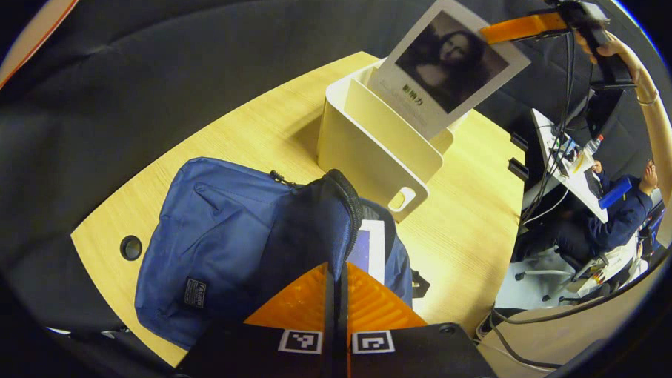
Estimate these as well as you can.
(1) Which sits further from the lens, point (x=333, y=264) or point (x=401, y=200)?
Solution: point (x=401, y=200)
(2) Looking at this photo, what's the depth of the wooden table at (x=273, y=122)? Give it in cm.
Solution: 52.9
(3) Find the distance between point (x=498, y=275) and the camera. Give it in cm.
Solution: 41.9
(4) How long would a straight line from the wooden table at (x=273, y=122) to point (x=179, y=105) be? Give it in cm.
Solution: 23.1
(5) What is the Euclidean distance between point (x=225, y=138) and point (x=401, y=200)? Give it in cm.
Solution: 40.4
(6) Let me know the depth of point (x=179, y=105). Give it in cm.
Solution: 34.8
